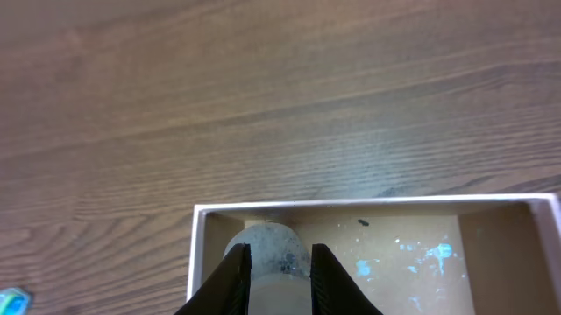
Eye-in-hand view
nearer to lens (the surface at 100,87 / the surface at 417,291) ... The surface at 417,291
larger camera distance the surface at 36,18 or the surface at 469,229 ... The surface at 36,18
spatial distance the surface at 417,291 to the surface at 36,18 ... 55.9 centimeters
